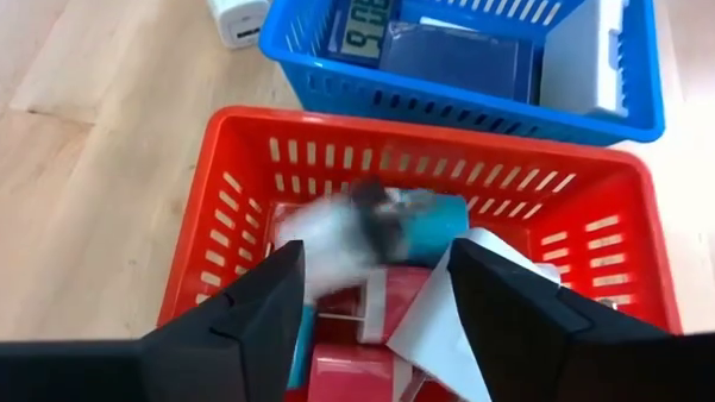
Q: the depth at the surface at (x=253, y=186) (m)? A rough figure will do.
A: 0.16 meters
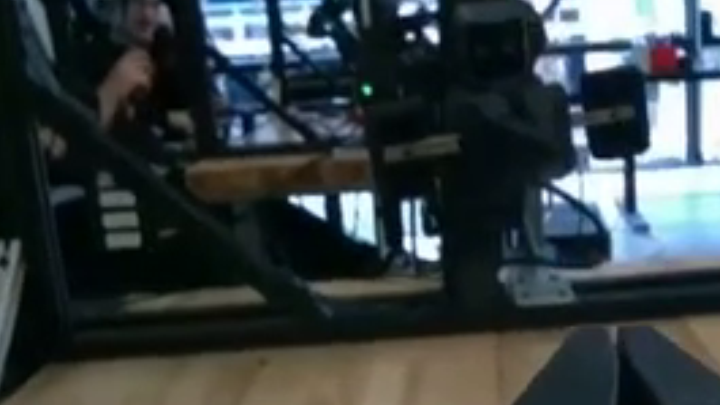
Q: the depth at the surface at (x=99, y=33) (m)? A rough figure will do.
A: 1.90 meters
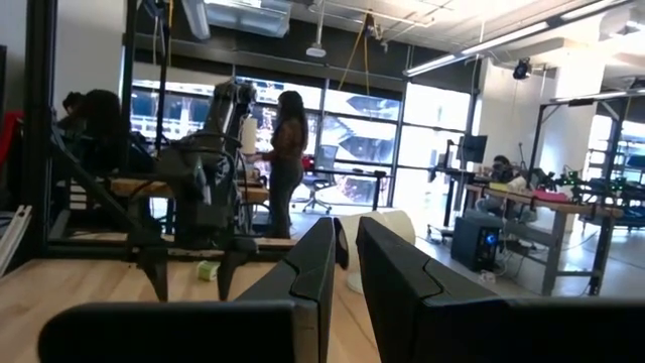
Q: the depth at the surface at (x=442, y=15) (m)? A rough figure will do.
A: 3.87 meters
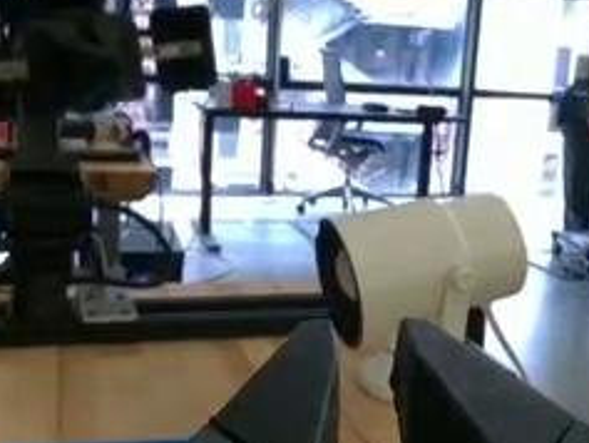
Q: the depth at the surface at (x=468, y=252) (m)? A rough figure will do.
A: 0.64 meters
